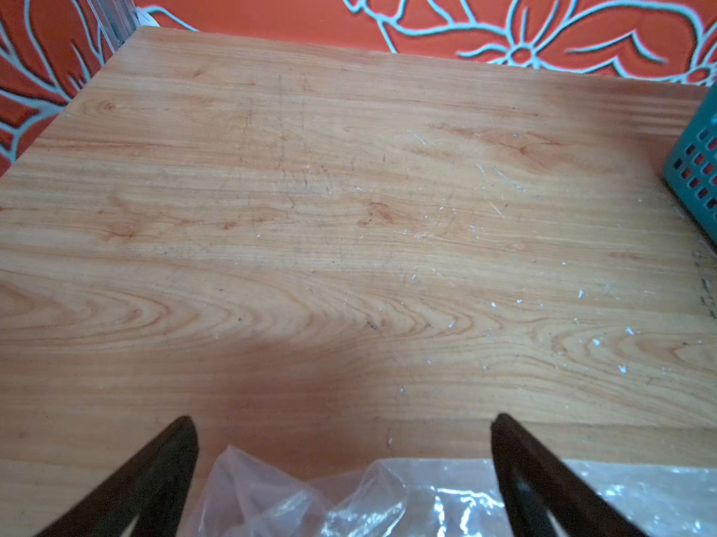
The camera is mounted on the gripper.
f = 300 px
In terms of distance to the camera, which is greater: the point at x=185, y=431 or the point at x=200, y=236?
the point at x=200, y=236

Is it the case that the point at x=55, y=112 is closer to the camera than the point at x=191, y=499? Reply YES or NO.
NO

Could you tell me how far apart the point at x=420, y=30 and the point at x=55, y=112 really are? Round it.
43 centimetres

